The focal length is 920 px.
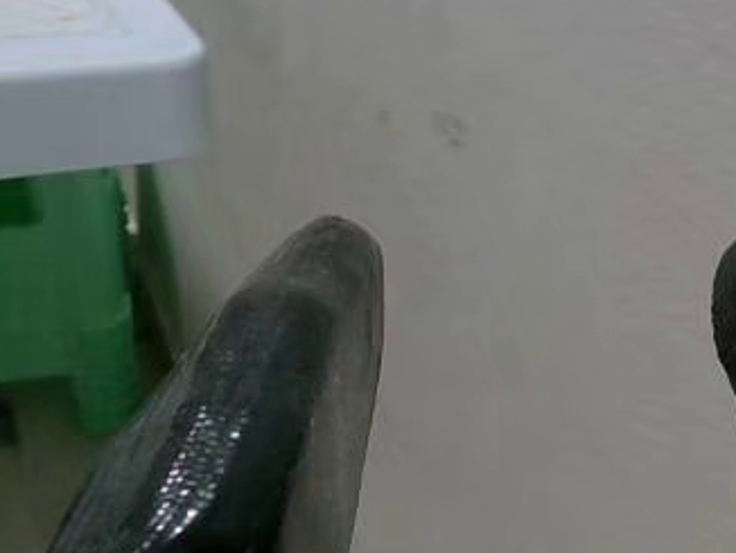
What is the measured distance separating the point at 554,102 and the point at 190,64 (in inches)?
5.93

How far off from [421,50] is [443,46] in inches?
0.89

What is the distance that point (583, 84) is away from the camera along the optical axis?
28.6 cm

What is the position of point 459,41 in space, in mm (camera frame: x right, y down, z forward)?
(37, -94, 360)

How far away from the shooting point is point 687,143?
246mm

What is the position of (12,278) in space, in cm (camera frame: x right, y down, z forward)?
(-35.7, 0.0, 98.3)

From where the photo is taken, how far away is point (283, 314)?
0.07 meters

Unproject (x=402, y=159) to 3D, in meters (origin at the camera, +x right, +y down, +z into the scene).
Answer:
(0.017, -0.056, 0.432)

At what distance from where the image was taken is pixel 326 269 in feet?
0.28

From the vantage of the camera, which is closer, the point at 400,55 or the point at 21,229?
the point at 400,55

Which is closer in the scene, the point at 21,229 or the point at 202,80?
the point at 202,80

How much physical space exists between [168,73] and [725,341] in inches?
11.98

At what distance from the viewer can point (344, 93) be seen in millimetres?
490

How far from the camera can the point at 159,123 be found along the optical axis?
38.3cm

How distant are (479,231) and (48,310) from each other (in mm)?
753

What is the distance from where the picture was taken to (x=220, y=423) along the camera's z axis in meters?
0.06

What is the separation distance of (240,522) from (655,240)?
0.23 metres

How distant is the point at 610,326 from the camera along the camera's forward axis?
0.973ft

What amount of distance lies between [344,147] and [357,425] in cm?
42.8

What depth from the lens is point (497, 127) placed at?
13.52 inches
